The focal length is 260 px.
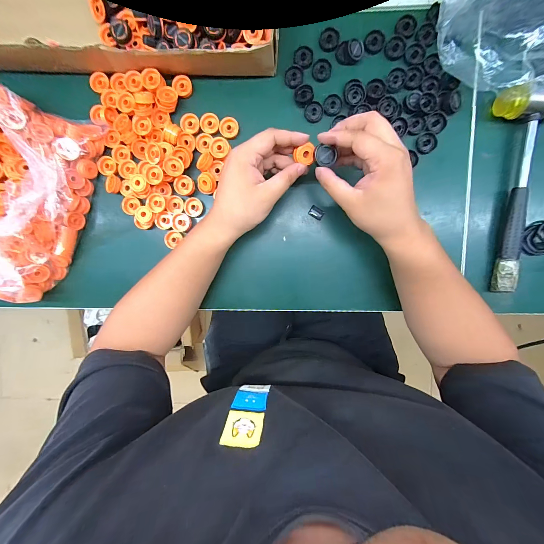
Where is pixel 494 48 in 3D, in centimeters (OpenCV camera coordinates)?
(24.0, -24.1, 27.7)

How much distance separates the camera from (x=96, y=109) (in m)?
0.350

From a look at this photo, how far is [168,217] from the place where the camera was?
36.5cm

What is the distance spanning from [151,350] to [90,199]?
0.236 m

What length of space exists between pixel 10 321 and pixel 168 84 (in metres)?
1.451

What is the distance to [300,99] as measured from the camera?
1.126ft

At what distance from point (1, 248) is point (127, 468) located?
1.059 ft

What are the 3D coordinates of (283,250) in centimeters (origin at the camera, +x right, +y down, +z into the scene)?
(1.6, -3.2, 37.3)

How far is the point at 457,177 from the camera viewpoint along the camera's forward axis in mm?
352

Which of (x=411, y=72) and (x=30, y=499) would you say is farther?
(x=411, y=72)

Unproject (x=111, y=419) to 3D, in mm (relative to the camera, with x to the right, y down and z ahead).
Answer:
(-146, 134, 233)

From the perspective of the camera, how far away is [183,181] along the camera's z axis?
35.1 centimetres

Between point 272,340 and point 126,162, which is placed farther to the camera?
point 272,340

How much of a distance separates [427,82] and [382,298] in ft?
0.944

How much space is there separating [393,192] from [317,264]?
0.154 meters

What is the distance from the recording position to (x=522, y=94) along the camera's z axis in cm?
30.5

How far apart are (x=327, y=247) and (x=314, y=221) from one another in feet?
0.137

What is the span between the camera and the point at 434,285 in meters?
0.288

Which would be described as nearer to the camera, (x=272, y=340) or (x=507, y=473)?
(x=507, y=473)

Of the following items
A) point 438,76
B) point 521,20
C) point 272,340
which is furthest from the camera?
point 272,340

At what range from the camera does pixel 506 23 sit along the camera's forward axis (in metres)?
0.266

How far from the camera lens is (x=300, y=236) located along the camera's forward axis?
369 millimetres

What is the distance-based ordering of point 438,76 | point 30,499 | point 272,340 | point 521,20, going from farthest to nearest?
point 272,340, point 438,76, point 521,20, point 30,499
